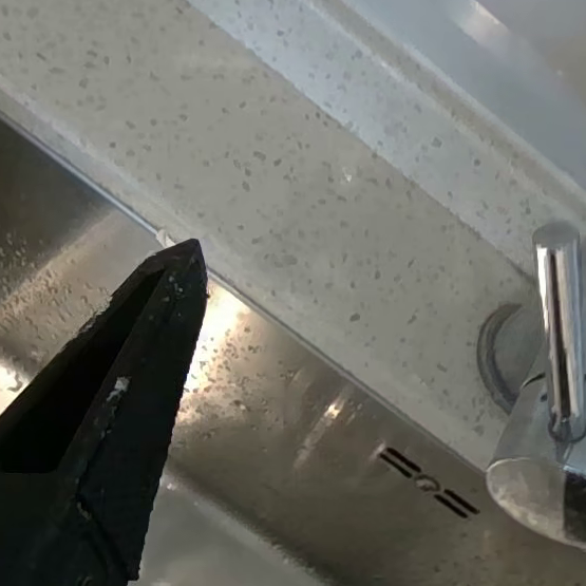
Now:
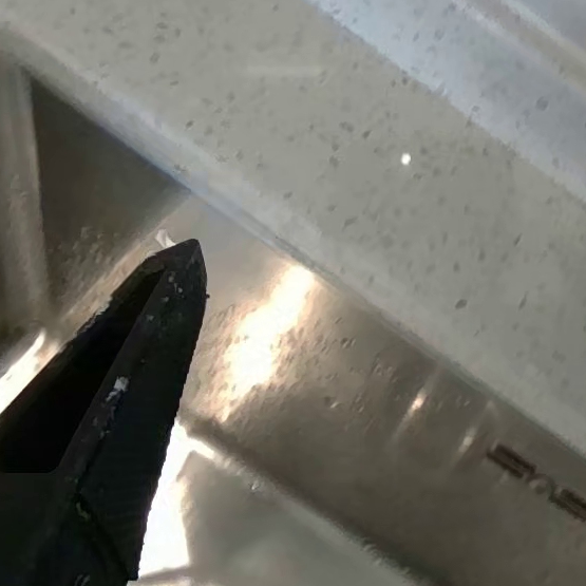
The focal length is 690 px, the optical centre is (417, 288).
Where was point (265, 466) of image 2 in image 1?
[180, 466]
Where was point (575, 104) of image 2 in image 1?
[466, 144]
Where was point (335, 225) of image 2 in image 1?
[243, 242]
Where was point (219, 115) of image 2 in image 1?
[141, 138]
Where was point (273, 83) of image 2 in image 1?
[194, 112]
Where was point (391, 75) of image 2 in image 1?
[304, 109]
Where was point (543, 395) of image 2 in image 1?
[425, 401]
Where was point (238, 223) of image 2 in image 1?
[154, 237]
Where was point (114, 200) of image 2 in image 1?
[39, 209]
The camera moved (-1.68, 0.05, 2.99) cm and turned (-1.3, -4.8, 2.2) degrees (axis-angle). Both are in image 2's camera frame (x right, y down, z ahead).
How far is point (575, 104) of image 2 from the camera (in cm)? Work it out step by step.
In image 1: (466, 144)
Lens distortion: small
Corrected for the turn = (466, 144) rotated by (1.3, 4.8, -2.2) degrees = (519, 123)
Shift in x = 519 − 575 = -56 px
Pixels from centre = 519 − 417 = 102 px
Depth = (focal length × move right − pixels from centre × move ahead) ÷ shift = (690 × (-1.68) − 102 × 2.99) ÷ (-56) = (-1159.2 − 304.98) ÷ (-56) = -1464.18 ÷ (-56) = 26.1 cm
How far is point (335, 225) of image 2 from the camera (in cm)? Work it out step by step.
In image 1: (243, 242)
Lens distortion: small
Corrected for the turn = (243, 242) rotated by (1.3, 4.8, -2.2) degrees = (301, 233)
Shift in x = 301 − 335 = -34 px
Pixels from centre = 301 − 417 = -116 px
Depth = (focal length × move right − pixels from centre × move ahead) ÷ shift = (690 × (-1.68) − (-116) × 2.99) ÷ (-34) = (-1159.2 − (-346.84)) ÷ (-34) = -812.36 ÷ (-34) = 23.9 cm
